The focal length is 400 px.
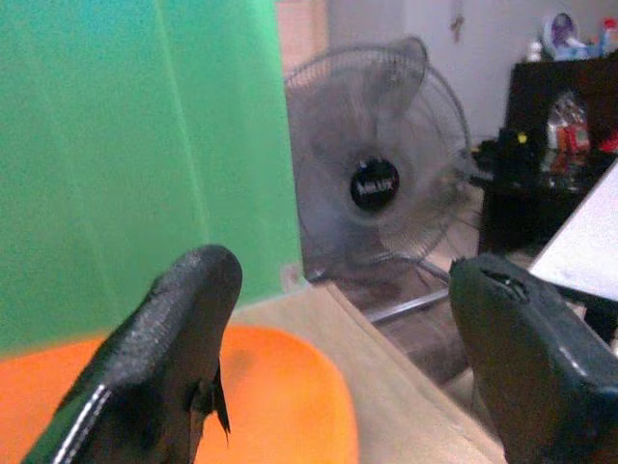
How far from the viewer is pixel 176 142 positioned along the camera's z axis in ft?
1.11

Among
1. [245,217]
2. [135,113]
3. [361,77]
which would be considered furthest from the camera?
[361,77]

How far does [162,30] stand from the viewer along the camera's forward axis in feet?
1.00

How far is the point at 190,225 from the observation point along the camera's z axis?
367 millimetres

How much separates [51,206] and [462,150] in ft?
2.29

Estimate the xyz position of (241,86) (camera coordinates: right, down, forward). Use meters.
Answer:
(-0.065, -0.128, 0.346)

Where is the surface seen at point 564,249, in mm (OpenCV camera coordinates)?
(319, 22, 506)

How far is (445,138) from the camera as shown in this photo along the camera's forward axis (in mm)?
768

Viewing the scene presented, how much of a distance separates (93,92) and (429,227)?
69.0cm

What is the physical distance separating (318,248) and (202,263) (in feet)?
2.35

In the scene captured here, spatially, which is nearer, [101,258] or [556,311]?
[556,311]

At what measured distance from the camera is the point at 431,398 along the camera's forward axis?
0.28m

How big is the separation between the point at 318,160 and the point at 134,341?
667mm

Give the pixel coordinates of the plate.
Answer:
(280,396)

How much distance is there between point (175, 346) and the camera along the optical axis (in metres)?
0.06

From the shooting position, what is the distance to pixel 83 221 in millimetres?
326

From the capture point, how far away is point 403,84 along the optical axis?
72.0 cm

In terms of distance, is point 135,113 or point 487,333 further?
point 135,113
